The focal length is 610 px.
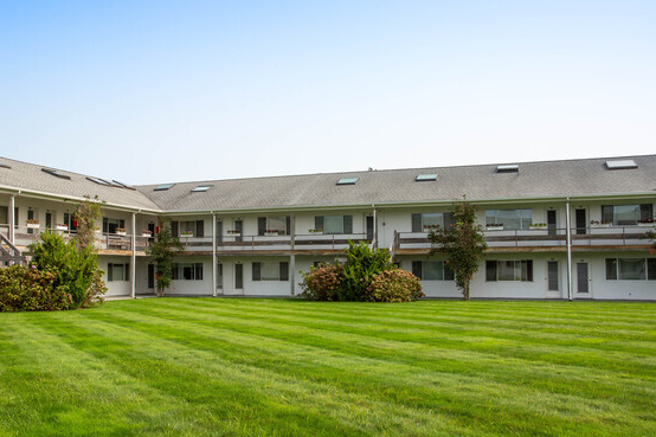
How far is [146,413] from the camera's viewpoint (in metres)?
6.57

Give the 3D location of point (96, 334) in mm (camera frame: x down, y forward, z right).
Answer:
(2652, 13776, -5292)

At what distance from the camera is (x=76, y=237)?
26881 millimetres

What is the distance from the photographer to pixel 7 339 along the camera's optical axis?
13.0 metres

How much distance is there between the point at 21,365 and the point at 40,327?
21.5ft

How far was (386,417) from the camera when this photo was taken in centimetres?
636

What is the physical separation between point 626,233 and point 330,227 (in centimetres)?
1451

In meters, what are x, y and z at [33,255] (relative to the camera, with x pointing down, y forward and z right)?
(1.57, 25.63, -12.56)

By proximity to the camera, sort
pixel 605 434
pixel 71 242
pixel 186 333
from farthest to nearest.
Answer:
pixel 71 242, pixel 186 333, pixel 605 434

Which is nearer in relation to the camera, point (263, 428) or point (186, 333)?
point (263, 428)

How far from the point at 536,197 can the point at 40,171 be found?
2484 cm

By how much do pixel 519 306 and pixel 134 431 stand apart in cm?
1913

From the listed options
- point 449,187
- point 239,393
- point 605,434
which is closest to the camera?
point 605,434

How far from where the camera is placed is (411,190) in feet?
106

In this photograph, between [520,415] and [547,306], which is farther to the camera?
[547,306]

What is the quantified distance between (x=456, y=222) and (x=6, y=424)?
24841 mm

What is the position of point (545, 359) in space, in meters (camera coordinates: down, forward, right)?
(2.28, 9.95, 3.52)

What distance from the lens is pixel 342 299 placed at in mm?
27529

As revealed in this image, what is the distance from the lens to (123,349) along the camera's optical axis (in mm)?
11222

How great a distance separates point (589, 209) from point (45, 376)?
88.9 feet

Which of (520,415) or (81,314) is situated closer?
(520,415)

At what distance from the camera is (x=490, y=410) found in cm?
661

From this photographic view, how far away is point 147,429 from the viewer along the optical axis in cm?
604
